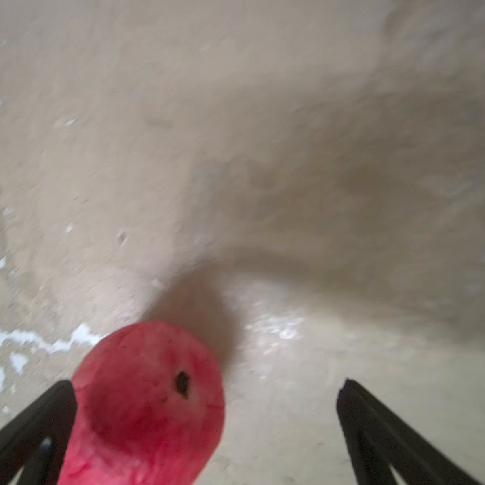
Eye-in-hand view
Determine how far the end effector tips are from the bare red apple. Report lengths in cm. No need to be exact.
3

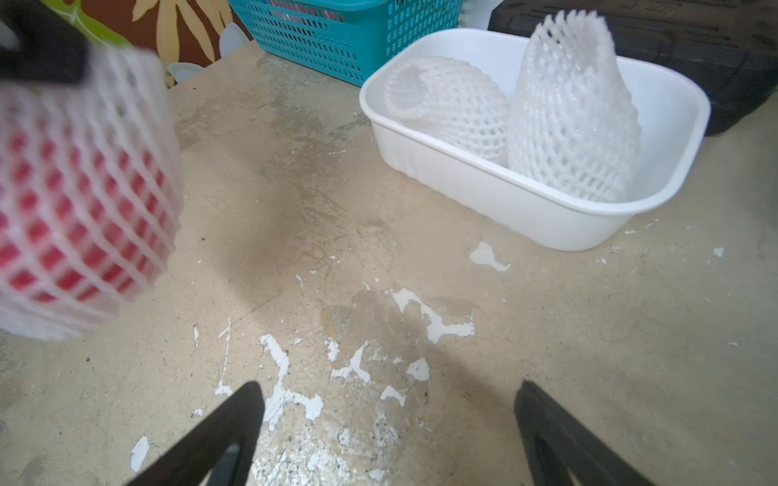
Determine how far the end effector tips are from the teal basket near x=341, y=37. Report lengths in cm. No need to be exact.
35

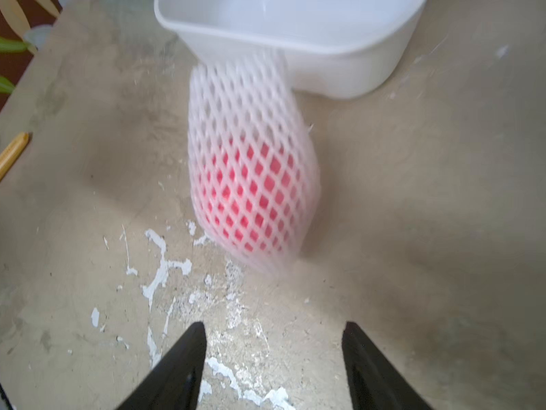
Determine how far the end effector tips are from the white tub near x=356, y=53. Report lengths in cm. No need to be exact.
16

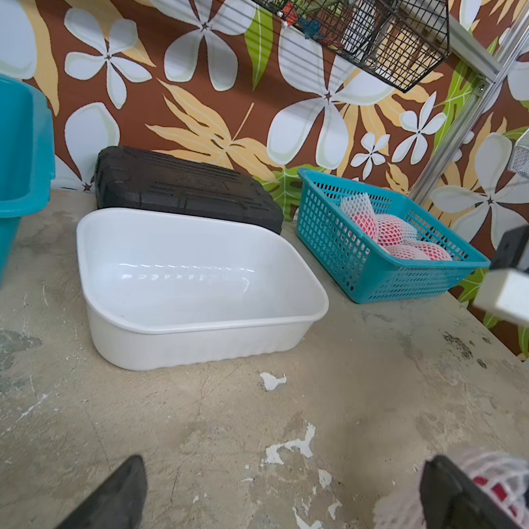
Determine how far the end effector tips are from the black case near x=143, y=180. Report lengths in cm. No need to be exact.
39

